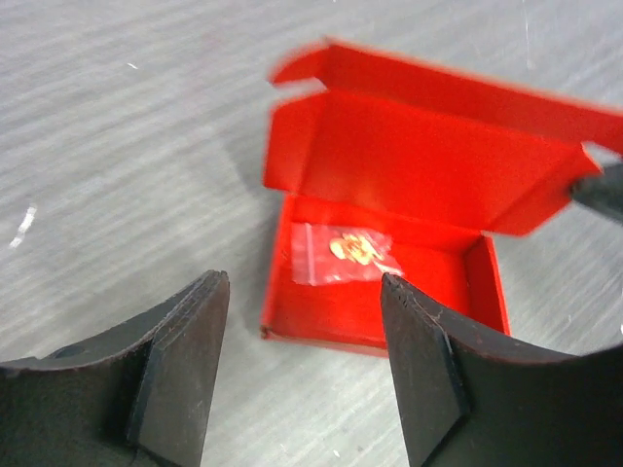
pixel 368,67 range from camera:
14.1 centimeters
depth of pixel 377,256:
23.6 centimeters
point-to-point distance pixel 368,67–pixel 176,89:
14.5 centimeters
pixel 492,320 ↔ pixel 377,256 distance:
7.9 centimeters
